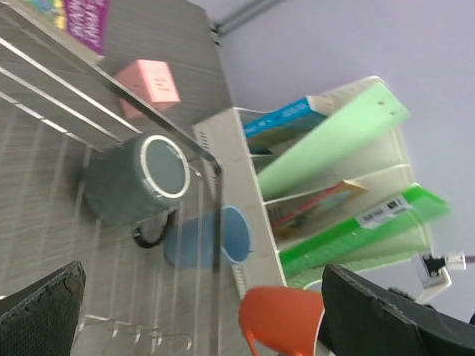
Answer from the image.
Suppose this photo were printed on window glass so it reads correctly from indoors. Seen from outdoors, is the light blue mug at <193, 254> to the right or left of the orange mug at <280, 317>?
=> Right
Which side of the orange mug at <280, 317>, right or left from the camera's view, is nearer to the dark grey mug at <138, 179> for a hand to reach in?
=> Left
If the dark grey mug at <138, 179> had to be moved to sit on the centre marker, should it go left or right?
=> Right
